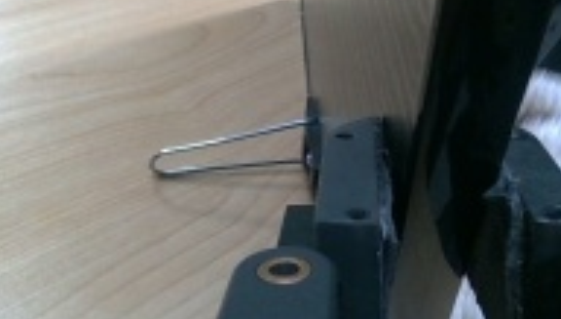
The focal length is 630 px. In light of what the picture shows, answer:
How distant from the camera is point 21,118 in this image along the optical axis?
273 mm

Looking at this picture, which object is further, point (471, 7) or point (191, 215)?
point (191, 215)

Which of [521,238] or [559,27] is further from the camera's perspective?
[559,27]

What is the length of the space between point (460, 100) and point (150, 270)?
185 mm

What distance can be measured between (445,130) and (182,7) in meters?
0.295

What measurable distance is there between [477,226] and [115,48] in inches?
10.26

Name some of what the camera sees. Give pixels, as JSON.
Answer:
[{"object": "board", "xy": [387, 33]}, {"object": "thin wire stand", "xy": [226, 153]}]

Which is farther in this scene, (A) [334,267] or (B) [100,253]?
(B) [100,253]

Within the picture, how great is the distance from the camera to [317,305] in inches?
2.66

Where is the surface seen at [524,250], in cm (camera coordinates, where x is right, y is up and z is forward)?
(3.1, -1.2, 7.8)

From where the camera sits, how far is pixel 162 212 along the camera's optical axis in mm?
262

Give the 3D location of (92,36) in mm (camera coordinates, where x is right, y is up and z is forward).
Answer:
(-90, 59, 320)

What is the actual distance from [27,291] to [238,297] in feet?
0.580

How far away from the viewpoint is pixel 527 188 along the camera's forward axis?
0.083 meters

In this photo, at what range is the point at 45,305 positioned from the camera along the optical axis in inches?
8.78

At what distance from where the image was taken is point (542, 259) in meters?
0.076

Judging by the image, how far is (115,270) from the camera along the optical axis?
9.41 inches

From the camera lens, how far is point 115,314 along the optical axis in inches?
8.96
